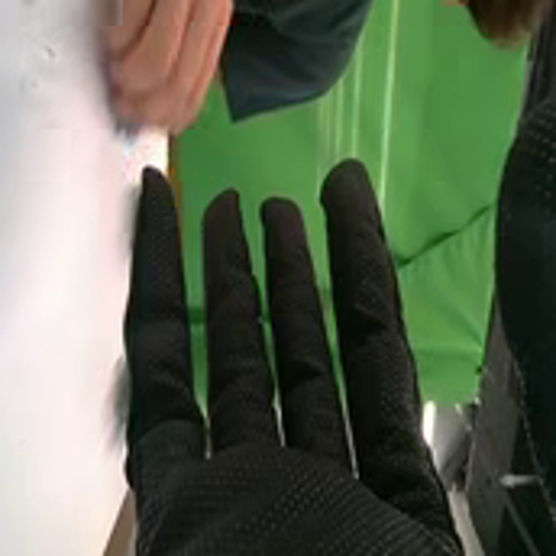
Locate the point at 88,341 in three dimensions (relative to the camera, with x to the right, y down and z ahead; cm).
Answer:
(-13.7, 2.6, 26.4)

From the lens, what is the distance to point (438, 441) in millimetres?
3588

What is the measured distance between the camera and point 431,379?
1.535m

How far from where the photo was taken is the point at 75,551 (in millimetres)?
253

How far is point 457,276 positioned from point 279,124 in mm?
795

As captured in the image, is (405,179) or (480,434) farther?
(480,434)

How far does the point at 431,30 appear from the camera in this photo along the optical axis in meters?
1.324

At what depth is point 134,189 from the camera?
33.3cm

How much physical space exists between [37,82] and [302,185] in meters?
1.236

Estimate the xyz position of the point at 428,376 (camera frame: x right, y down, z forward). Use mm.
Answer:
(634, 234, 1531)

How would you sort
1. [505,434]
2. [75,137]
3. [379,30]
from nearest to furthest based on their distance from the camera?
[75,137] < [379,30] < [505,434]

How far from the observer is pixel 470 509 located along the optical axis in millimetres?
3283

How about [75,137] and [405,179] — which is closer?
[75,137]

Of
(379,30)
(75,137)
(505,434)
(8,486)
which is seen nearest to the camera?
(8,486)

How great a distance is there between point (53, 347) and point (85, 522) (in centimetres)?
8.7

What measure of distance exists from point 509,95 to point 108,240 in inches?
58.94

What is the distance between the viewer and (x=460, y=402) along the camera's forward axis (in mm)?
1562

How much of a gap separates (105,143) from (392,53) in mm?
1267

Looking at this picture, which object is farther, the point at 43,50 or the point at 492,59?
the point at 492,59

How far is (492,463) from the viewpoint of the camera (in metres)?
3.000

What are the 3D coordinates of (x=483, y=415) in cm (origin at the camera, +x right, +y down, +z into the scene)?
(177.7, 67.0, 312.5)

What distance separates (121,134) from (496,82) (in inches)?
56.73

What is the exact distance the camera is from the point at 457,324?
4.935 ft
